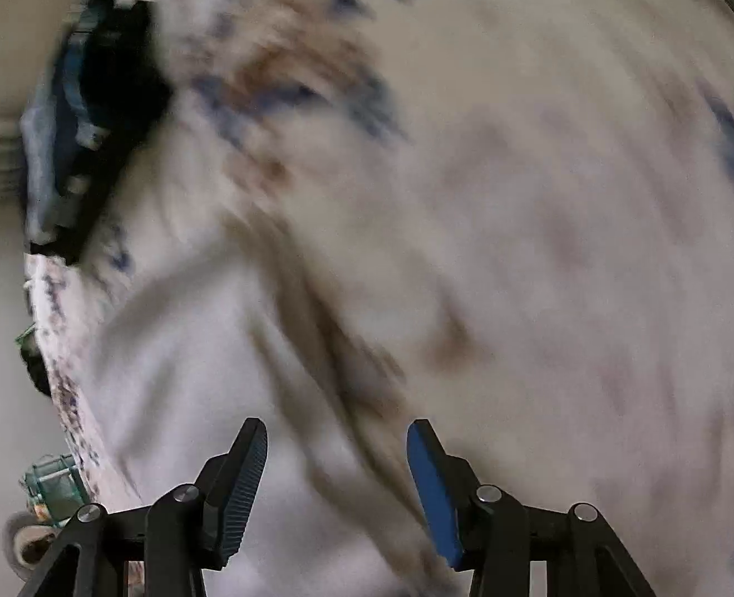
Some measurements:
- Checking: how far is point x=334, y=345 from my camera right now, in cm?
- 17.7 centimeters.
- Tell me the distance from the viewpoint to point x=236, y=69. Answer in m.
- 0.184 meters.
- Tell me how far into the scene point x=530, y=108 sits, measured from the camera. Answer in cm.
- 11.8 centimeters.
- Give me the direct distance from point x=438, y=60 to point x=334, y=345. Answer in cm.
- 15.3 centimeters.
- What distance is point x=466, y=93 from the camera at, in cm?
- 12.7 centimeters.
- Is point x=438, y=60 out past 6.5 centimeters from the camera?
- Yes.
